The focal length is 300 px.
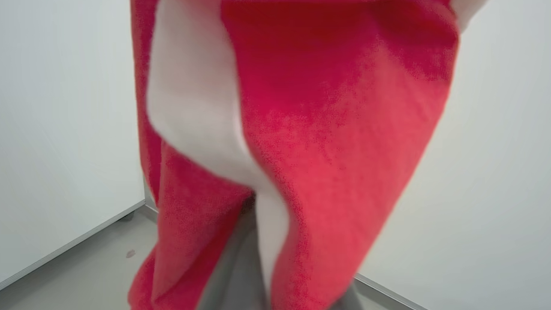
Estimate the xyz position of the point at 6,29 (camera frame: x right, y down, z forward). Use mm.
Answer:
(-380, -177, 385)

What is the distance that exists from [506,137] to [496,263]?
0.250m

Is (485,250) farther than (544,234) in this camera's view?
Yes

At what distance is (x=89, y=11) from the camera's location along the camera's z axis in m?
0.473

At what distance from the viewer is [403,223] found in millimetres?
618

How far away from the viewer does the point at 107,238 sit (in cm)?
75.8

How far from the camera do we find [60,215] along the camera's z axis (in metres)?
0.580

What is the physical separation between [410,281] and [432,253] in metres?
0.093

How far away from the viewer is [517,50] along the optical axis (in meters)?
0.428

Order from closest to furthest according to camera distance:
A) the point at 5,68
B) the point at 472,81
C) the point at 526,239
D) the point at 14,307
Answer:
the point at 5,68 → the point at 472,81 → the point at 526,239 → the point at 14,307

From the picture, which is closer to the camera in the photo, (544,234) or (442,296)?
(544,234)

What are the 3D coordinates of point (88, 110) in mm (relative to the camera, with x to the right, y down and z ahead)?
(-357, -85, 545)

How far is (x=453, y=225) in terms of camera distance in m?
0.570

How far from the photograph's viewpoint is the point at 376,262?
68.0 centimetres

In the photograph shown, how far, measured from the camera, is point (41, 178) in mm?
516

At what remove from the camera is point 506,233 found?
20.89 inches

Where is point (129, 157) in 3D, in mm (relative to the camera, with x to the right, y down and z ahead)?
(-344, 8, 681)

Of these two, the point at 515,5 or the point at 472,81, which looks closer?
the point at 515,5

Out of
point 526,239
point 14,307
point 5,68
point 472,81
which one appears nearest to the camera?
point 5,68

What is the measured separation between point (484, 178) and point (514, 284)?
0.733 feet

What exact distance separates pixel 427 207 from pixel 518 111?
22.7 centimetres

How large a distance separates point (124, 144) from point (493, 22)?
28.50 inches

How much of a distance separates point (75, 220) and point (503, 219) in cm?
83.7
